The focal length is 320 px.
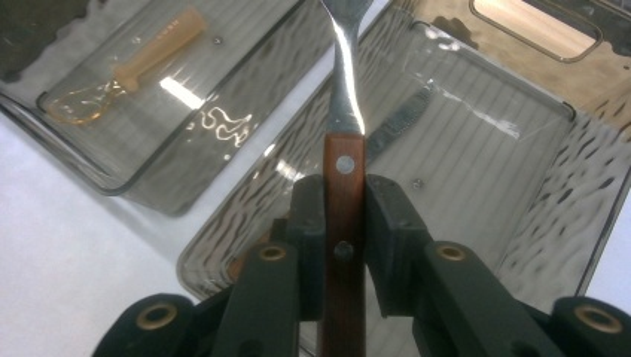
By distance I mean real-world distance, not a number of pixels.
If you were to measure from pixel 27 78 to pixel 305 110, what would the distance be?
0.212 metres

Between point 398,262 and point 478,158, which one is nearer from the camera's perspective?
point 398,262

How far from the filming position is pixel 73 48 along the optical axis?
243mm

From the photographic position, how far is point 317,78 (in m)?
0.255

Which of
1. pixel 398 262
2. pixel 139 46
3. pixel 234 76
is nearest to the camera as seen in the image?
pixel 398 262

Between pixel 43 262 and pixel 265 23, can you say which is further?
pixel 265 23

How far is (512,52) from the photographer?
247 mm

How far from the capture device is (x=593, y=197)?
0.576ft

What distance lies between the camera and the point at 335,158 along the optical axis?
85mm

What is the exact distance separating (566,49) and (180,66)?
0.280 metres

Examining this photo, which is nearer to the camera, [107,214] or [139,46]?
[107,214]

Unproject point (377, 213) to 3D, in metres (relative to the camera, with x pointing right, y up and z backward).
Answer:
(0.015, -0.009, -0.079)

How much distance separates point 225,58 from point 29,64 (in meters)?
0.133

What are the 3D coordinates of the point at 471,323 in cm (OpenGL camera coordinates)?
(2.4, -2.2, -4.9)

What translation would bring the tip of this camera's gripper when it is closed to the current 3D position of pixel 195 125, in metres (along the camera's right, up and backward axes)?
(-0.071, 0.034, -0.057)

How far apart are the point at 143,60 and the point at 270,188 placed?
149mm

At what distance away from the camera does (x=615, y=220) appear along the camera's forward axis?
0.153 meters

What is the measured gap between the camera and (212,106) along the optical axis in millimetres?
171

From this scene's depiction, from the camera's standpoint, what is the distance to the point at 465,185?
233 millimetres

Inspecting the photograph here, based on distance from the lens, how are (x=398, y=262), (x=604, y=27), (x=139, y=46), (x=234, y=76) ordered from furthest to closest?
(x=139, y=46)
(x=604, y=27)
(x=234, y=76)
(x=398, y=262)

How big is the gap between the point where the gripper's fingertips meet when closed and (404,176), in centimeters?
13.4

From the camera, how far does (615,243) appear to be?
0.224 meters

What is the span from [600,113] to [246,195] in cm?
24.6

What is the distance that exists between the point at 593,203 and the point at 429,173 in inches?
3.65

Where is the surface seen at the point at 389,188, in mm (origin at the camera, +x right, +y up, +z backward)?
(20, -3, -87)

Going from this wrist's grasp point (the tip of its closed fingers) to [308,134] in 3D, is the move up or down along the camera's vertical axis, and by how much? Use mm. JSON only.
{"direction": "up", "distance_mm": 33}

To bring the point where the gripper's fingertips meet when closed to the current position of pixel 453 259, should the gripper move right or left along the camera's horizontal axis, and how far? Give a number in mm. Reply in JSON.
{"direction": "right", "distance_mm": 19}
